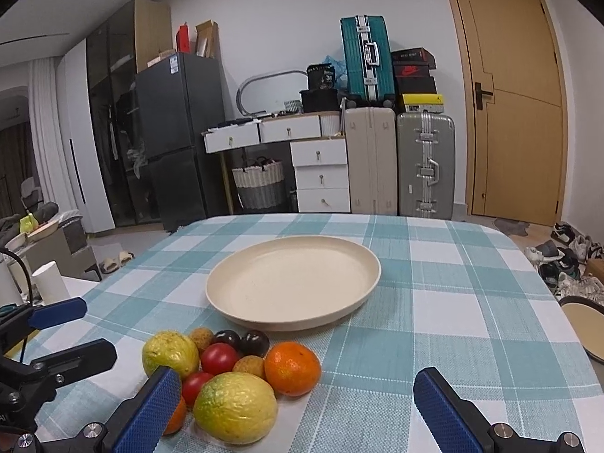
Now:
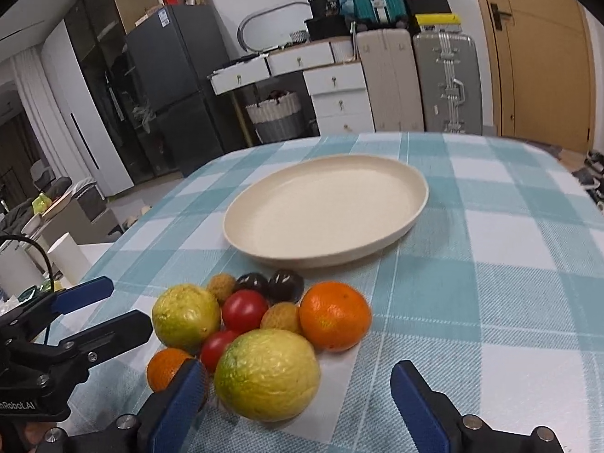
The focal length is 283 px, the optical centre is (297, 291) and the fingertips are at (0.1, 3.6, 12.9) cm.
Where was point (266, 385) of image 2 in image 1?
[236, 411]
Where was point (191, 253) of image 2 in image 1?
[173, 306]
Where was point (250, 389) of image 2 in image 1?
[224, 413]
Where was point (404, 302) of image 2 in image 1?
[350, 363]
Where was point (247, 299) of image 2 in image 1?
[222, 350]
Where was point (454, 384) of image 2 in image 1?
[385, 426]
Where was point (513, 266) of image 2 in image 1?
[448, 335]
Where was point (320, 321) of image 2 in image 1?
[280, 370]
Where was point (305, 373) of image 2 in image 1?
[266, 405]
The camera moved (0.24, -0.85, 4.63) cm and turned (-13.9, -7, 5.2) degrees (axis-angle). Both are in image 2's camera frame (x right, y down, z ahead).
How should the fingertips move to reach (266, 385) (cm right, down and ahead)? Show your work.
Match in image 1: (236, 411)
Lens distortion: too large to triangulate
Depth by eye: about 11.7 cm
Right of the camera: about -1.4 cm
Down from the camera: about 4.1 cm
From the fingertips = (right, down, depth) - fingertips = (-1.4, 4.1, 11.7) - (0.1, 3.6, 12.9) = (-1.5, 0.5, -1.2) cm
Is that point where the fingertips would close? yes
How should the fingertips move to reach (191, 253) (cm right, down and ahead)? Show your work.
Match in image 1: (173, 306)
Lens distortion: too large to triangulate
Depth by eye: about 30.0 cm
Right of the camera: about -12.0 cm
Down from the camera: about -4.3 cm
From the fingertips = (right, down, depth) - fingertips = (-12.0, -4.3, 30.0) - (0.1, 3.6, 12.9) = (-12.1, -7.9, 17.1) cm
Is that point where the fingertips would close? no
